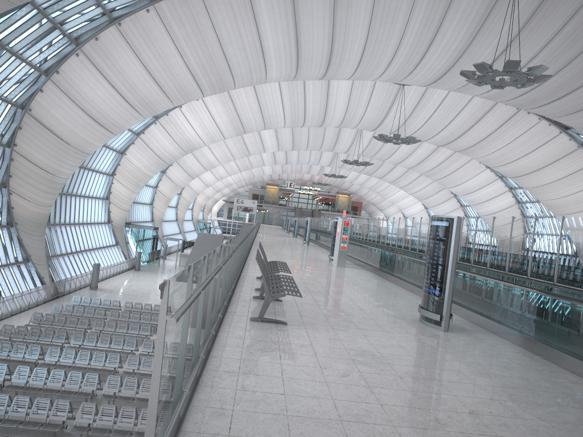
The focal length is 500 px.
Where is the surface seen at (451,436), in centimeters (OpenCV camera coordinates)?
(121, 166, 384)

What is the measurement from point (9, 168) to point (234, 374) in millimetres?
28105

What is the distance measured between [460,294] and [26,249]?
27.8 meters

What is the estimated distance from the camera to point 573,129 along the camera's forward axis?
142 ft

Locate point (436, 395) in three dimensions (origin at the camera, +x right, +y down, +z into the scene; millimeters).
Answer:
(1377, 1679, 4780)

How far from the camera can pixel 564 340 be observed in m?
6.79

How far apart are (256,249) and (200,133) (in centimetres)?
2690

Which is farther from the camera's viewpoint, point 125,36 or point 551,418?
point 125,36

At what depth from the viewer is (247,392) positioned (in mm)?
4235

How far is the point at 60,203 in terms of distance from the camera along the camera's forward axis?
3615 centimetres

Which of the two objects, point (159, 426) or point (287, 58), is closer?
point (159, 426)

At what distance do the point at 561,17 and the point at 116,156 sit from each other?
3512 centimetres

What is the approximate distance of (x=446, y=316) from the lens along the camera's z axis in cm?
814

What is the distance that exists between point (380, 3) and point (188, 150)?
28232 mm

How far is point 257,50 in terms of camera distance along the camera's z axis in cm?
2880

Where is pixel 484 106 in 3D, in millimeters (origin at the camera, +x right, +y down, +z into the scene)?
(16915, -9819, 44314)

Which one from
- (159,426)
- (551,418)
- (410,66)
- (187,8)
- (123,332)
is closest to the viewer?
(159,426)

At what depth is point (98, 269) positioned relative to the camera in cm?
3580

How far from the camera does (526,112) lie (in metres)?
43.9

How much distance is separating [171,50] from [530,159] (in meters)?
36.3

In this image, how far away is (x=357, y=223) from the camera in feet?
101

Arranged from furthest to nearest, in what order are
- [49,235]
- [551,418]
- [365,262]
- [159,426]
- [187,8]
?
1. [49,235]
2. [187,8]
3. [365,262]
4. [551,418]
5. [159,426]

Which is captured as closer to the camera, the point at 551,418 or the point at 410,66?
the point at 551,418
